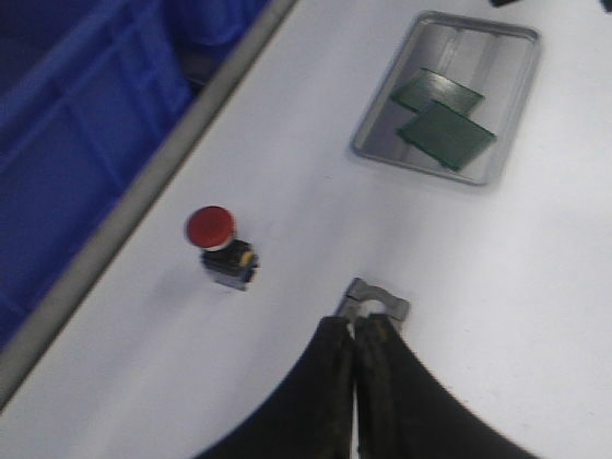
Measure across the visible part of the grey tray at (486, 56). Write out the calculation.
Actual size: about 15.2 cm
Opposite edges: (387, 76), (521, 113)
Apparent size = sqrt((521 - 387)^2 + (113 - 76)^2) = 139 px
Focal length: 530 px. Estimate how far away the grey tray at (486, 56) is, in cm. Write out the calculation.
Distance from the camera = focal length * actual size / apparent size = 530 * 15.2 / 139 = 58.0 cm
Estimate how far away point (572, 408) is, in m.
0.381
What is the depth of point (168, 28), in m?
0.591
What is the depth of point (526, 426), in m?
0.377
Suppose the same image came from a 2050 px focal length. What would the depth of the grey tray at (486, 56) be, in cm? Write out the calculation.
Distance from the camera = focal length * actual size / apparent size = 2050 * 15.2 / 139 = 224.2 cm
